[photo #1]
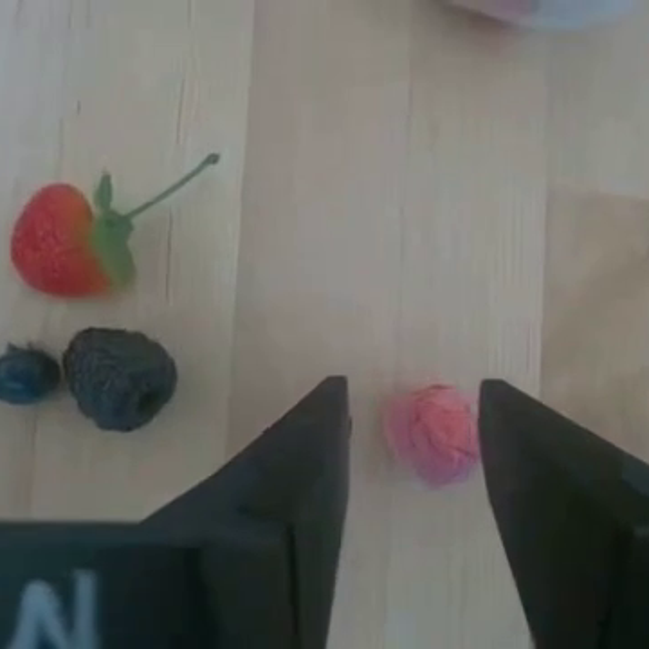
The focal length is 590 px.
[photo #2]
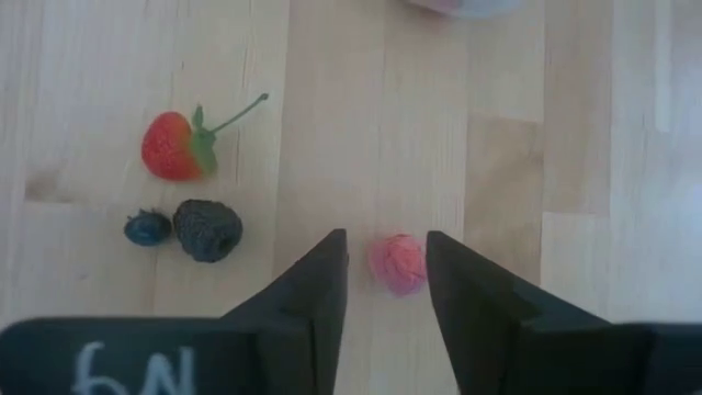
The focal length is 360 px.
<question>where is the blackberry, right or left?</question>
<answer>left</answer>
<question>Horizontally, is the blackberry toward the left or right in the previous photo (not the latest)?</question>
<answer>left</answer>
